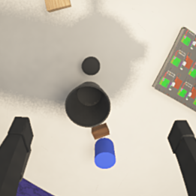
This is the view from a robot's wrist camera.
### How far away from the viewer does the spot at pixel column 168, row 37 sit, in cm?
Approximately 36 centimeters.

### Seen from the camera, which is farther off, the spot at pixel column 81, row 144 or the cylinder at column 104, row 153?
The spot at pixel column 81, row 144.

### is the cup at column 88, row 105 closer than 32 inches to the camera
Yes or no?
Yes.

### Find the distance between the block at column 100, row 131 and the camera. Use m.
Approximately 0.40 meters.

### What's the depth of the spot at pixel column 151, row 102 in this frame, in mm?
Approximately 407 millimeters.

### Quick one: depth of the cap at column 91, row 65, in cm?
Approximately 36 centimeters.

